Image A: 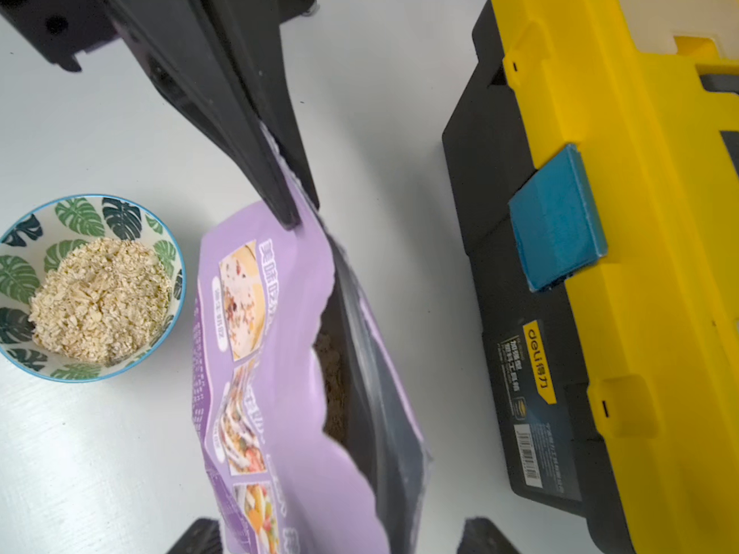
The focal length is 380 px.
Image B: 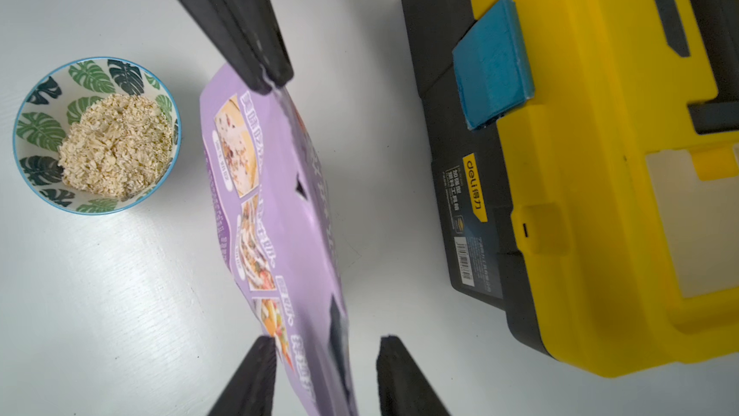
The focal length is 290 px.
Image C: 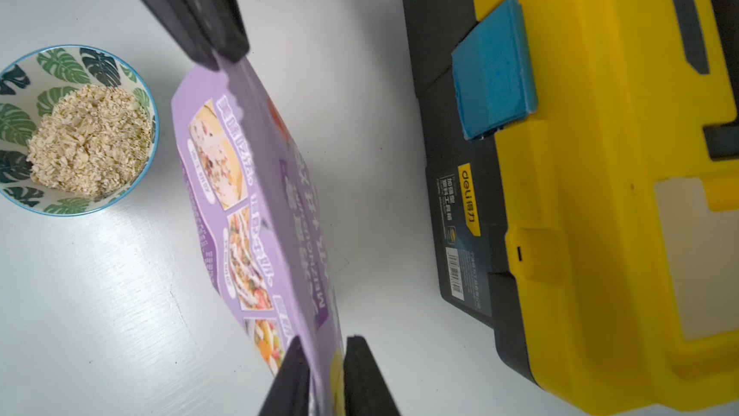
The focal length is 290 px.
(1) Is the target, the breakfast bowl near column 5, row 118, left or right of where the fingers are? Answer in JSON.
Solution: {"answer": "left"}
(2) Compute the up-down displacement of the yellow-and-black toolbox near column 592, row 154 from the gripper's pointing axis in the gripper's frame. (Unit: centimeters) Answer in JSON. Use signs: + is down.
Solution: {"down_cm": -3.8}
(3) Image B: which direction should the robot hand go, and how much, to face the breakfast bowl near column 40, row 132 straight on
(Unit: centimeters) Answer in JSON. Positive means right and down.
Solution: {"right_cm": -23.7, "down_cm": -1.7}
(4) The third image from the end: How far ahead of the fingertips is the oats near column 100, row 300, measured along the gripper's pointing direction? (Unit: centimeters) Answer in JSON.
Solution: {"answer_cm": 17.9}
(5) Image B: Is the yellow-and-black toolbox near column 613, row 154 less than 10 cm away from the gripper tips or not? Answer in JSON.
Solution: {"answer": false}
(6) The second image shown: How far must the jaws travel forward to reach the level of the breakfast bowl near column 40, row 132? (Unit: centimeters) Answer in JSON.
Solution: {"answer_cm": 16.7}
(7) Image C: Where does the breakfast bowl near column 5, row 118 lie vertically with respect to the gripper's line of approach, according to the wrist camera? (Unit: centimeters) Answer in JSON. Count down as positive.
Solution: {"down_cm": -3.1}
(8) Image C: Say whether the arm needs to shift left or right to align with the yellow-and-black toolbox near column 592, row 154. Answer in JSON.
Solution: {"answer": "right"}
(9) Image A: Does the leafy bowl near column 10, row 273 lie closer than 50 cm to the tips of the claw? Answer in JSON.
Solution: {"answer": true}
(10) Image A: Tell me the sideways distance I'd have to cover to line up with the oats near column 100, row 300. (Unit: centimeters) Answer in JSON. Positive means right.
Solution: {"right_cm": -16.8}
